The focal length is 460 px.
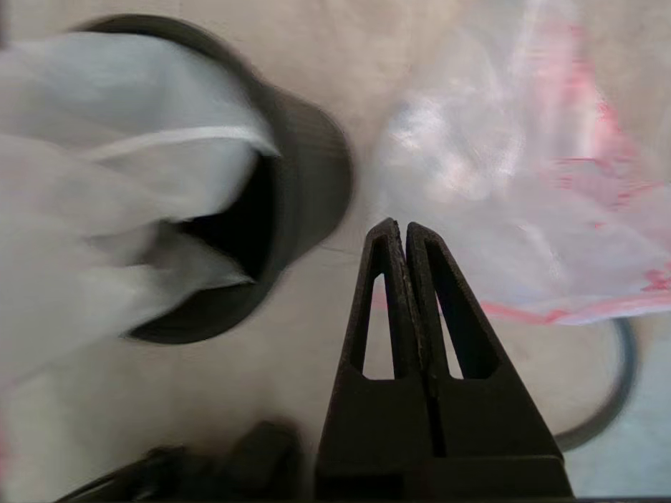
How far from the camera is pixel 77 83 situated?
0.978ft

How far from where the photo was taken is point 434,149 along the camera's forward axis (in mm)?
473

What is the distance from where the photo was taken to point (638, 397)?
51.8cm

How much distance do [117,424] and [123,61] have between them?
2.122ft

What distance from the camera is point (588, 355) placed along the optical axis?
0.530 meters

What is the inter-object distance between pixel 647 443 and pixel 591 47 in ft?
1.530

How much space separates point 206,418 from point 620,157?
64.6 cm

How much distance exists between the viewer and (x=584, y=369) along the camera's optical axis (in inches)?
21.05

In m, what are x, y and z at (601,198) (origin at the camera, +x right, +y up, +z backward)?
(0.223, 0.044, -0.368)

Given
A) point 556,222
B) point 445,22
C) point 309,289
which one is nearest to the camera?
point 556,222

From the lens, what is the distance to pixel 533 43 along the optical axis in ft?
1.334

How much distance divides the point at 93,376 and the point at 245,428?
270 mm

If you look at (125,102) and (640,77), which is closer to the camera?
(125,102)

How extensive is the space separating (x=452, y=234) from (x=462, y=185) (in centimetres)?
5.1

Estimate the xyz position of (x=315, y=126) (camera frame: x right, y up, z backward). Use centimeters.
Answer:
(-2.0, 12.9, -47.7)

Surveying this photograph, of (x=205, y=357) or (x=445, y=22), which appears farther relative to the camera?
(x=205, y=357)

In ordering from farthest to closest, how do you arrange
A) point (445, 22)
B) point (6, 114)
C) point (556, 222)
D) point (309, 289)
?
point (309, 289)
point (445, 22)
point (556, 222)
point (6, 114)

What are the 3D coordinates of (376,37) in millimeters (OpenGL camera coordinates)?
(48, 248, -530)

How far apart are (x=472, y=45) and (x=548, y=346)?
1.171ft

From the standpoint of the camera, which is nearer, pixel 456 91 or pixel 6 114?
pixel 6 114

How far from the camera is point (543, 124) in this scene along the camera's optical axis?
41.6 centimetres

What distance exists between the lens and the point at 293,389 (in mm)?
670

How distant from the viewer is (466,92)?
17.81 inches
